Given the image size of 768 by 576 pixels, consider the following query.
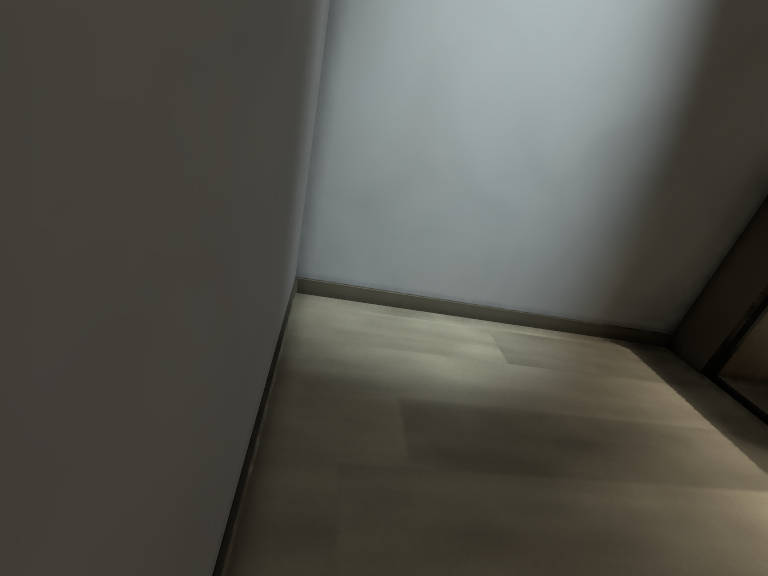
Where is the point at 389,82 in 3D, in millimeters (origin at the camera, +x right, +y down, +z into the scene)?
(13, -474, 849)

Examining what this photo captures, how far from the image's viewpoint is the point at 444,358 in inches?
37.21

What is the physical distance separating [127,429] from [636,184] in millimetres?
1233

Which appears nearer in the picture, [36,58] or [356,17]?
[36,58]

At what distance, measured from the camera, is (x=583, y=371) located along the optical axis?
103.8cm

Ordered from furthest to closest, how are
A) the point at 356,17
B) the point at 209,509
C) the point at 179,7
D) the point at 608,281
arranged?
the point at 608,281
the point at 356,17
the point at 209,509
the point at 179,7

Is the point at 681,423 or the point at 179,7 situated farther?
the point at 681,423

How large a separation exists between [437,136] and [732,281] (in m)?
1.020

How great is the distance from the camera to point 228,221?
24.4 centimetres

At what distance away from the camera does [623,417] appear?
2.925 feet

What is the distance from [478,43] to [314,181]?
1.614 feet

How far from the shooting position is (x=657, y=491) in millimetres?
710

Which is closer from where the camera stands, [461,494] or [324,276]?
[461,494]

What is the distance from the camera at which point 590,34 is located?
84.0 centimetres

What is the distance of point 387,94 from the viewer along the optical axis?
33.87 inches

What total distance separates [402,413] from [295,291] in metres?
0.447

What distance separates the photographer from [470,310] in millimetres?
1154

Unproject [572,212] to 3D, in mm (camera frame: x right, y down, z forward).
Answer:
(533, -213, 1041)

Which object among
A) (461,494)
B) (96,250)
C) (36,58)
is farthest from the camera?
(461,494)

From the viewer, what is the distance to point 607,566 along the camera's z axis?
559mm

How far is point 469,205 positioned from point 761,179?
844 millimetres

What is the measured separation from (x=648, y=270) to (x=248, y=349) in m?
1.238

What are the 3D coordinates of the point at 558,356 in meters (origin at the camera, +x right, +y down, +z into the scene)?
(0.512, 0.201, 1.081)
